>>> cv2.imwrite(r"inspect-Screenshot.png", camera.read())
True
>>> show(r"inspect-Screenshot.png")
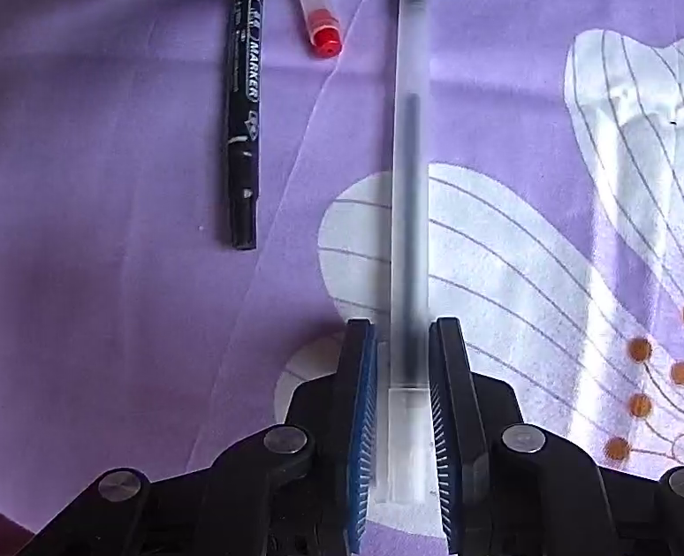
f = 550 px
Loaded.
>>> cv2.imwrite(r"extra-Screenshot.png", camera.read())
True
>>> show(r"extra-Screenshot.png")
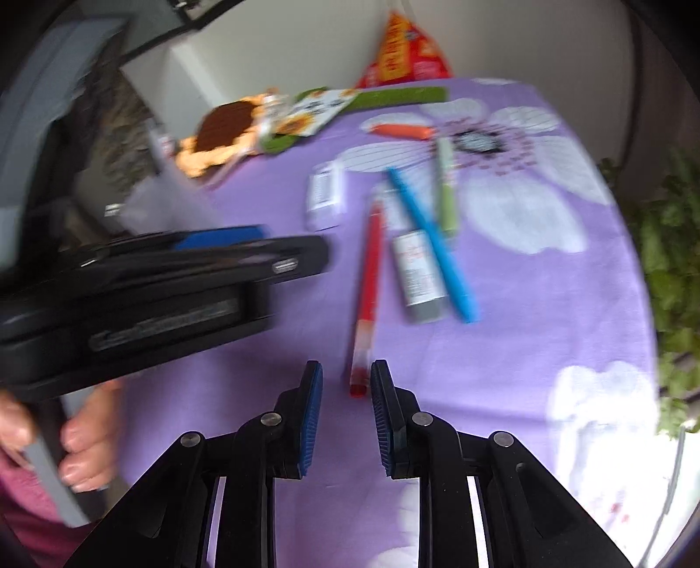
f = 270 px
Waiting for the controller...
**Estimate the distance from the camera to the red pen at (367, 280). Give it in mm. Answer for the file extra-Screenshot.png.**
152 mm

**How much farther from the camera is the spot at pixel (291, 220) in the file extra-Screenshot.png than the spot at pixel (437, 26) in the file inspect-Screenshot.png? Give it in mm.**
69 mm

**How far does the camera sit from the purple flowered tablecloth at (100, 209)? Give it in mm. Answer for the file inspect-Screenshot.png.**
155 mm

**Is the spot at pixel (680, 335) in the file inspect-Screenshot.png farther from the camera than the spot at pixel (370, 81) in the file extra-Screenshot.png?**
No

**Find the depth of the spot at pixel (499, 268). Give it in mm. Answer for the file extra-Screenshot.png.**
132 mm

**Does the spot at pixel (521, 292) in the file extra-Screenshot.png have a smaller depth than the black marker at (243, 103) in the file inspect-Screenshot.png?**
Yes

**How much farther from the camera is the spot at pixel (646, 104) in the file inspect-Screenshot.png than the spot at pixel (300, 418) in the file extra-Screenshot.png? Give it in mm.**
51 mm

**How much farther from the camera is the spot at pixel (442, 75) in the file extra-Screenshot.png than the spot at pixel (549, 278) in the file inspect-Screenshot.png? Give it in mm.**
169 mm

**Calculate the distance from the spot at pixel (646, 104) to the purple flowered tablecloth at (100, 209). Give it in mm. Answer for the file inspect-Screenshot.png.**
163 mm

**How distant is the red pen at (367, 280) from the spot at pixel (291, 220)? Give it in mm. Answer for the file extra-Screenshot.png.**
101 mm

